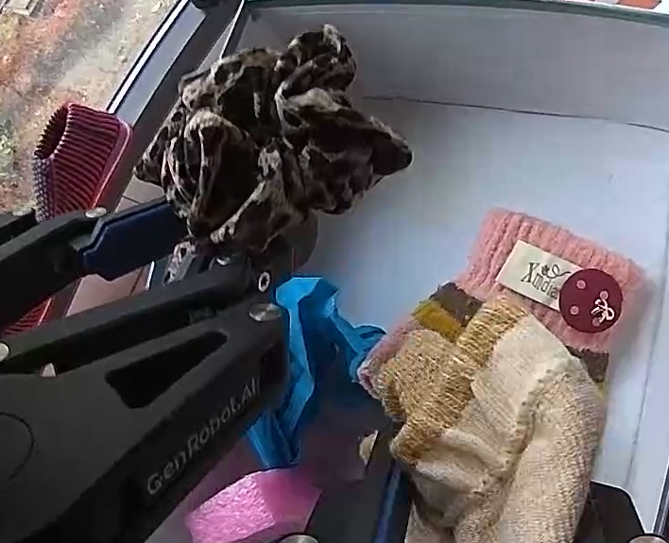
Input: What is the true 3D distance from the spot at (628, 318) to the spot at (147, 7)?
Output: 88.4 inches
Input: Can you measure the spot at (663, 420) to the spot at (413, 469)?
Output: 4.8 inches
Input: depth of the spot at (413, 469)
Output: 4.0 inches
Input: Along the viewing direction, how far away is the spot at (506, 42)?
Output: 8.8 inches
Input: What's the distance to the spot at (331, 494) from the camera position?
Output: 3.8 inches
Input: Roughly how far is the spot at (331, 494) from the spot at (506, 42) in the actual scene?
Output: 7.8 inches
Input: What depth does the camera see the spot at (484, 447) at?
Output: 3.7 inches
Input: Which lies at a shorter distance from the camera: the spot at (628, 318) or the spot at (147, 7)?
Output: the spot at (628, 318)
